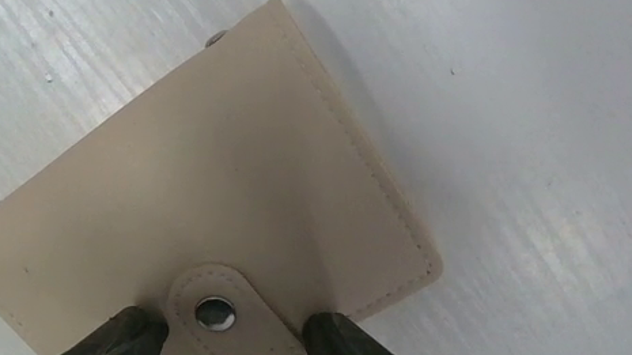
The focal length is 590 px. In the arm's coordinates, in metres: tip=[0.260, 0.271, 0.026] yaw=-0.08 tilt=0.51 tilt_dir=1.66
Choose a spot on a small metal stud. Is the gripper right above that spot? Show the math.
Small metal stud: at (215, 316)
Going straight down, the gripper lands at: (231, 323)
Gap right in the image ~ -0.004 m
Gap up in the image ~ 0.002 m
Image right, in the arm's axes = (cos(yaw), sin(yaw)) = (cos(-0.08), sin(-0.08)) = (0.997, -0.080)
Image up, in the arm's axes = (-sin(yaw), cos(yaw)) = (0.080, 0.997)
Move = gap right * image right + gap up * image up = -0.004 * (0.997, -0.080) + 0.002 * (0.080, 0.997) = (-0.004, 0.002) m
New position = tip + move = (0.260, 0.271) + (-0.004, 0.002) = (0.256, 0.273) m
Distance to move = sqrt((-0.004)**2 + 0.002**2) = 0.004 m
Lined up (within 0.02 m)? 0.004 < 0.02, so yes
